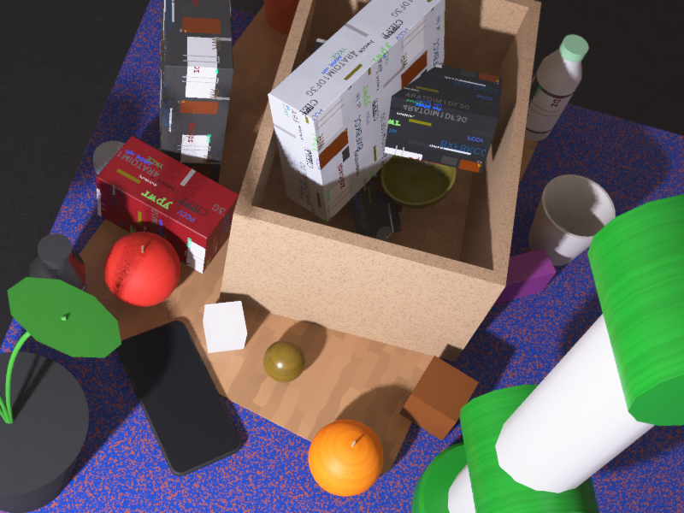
In terms of distance to the camera, between point x=138, y=304 and the bottle seen at x=554, y=86 the larger belongs to the bottle seen at x=554, y=86.
From the lens, the cube seen at x=224, y=327 is about 39 inches away.
As for the block seen at x=527, y=274 and point x=548, y=45, the farther away is point x=548, y=45.
